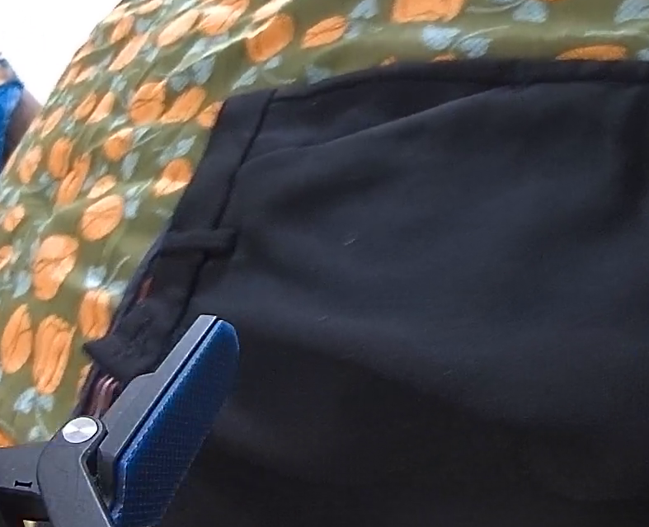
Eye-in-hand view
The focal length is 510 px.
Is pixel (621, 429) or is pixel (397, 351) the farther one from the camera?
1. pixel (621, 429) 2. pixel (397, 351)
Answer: 2.
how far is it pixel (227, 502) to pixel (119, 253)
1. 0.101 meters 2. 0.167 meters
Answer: 2.
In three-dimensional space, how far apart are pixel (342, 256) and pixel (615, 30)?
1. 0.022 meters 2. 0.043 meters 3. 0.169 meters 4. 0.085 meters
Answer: 3.
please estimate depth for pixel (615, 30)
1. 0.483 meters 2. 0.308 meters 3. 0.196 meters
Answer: 3.
